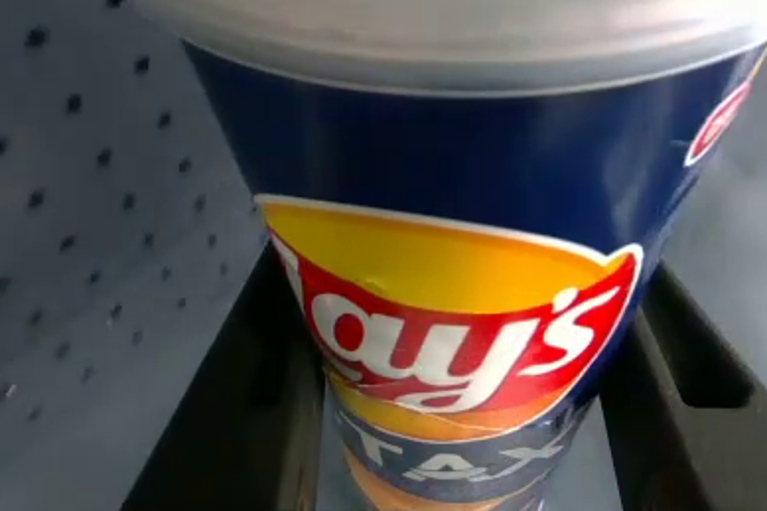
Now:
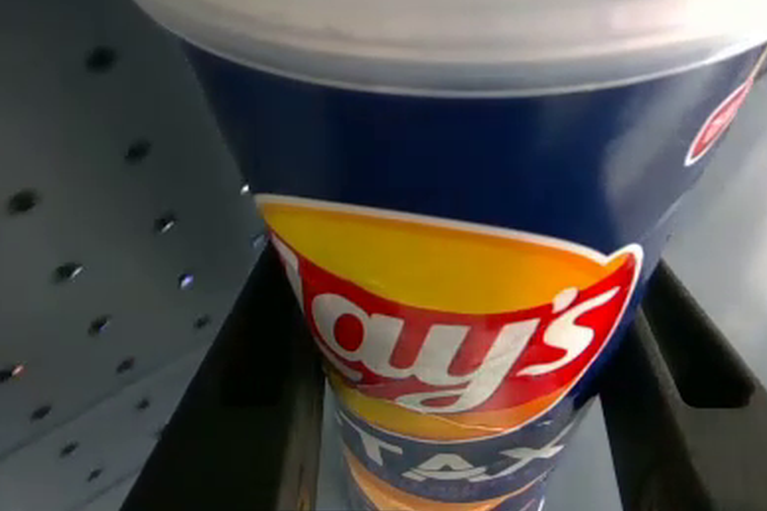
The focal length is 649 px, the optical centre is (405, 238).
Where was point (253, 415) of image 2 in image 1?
on the gripper
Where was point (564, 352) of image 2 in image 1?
on the gripper
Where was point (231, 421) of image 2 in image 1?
on the gripper
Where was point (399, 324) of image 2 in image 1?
on the gripper
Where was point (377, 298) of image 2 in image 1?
on the gripper
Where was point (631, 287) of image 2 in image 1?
on the gripper
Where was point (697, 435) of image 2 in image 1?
on the gripper
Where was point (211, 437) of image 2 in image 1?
on the gripper
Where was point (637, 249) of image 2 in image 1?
on the gripper
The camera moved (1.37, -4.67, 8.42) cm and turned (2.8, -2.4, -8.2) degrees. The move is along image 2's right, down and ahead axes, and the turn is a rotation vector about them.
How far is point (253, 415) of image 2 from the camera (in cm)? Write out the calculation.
Same point in image 1: it moves with the camera, so can't triangulate
Depth by eye ≈ 7.6 cm
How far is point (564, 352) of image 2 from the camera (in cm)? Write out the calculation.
Same point in image 1: it moves with the camera, so can't triangulate
Depth by eye ≈ 7.6 cm
